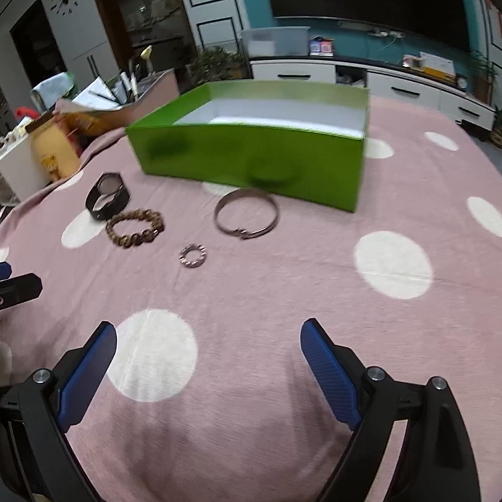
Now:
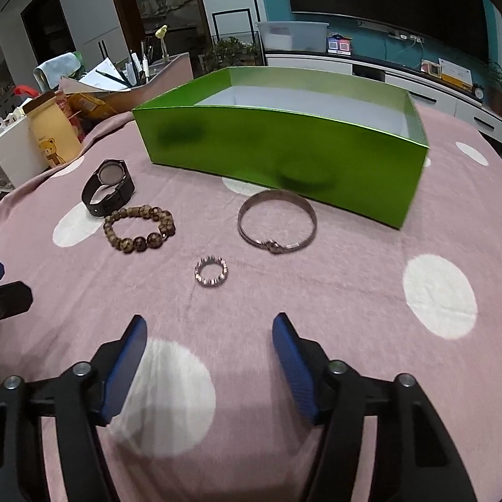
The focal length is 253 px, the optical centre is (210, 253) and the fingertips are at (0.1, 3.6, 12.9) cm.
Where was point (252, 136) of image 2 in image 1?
[226, 147]
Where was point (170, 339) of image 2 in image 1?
[162, 308]
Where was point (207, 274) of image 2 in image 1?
[190, 257]
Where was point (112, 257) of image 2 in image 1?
[114, 252]
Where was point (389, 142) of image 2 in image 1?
[340, 143]
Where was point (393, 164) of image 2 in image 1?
[344, 160]
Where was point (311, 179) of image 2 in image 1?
[277, 178]
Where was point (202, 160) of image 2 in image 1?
[186, 169]
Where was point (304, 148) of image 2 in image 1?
[266, 153]
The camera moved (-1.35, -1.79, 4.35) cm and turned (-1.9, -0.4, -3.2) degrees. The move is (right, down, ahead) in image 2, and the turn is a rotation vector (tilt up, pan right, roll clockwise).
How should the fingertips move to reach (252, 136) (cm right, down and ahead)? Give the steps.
In image 1: (226, 147)
Lens distortion: too large to triangulate
Depth by eye: about 18.3 cm
Right of the camera: about 3.3 cm
Down from the camera: about -9.3 cm
Offset = (right, down, depth) - fingertips = (3.3, -9.3, 18.3) - (0.1, 3.6, 12.9) = (3.2, -12.9, 5.4) cm
Would the fingertips close on that exact spot? no
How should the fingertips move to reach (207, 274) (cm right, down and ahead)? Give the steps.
In image 1: (190, 257)
Lens distortion: small
With the camera's turn undone = (190, 257) rotated by (1.9, 0.4, 3.2) degrees = (192, 248)
Shift in y = 248 - 274 = -26 px
Pixels from centre = 248 - 253 = -5 px
Depth = (focal length * move down - pixels from centre * move ahead) / shift = (253 * (-1.79) - (-5) * 4.35) / (-26) = (-452.87 - (-21.75)) / (-26) = -431.12 / (-26) = 16.6 cm
Right of the camera = (x - centre x) * depth / focal length = (207 - 210) * 16.6 / 253 = -0.2 cm
Down from the camera = (y - centre y) * depth / focal length = (274 - 253) * 16.6 / 253 = 1.4 cm
Offset = (right, down, depth) - fingertips = (-0.2, 1.4, 16.6) - (0.1, 3.6, 12.9) = (-0.3, -2.2, 3.7) cm
Would the fingertips close on that exact spot? no
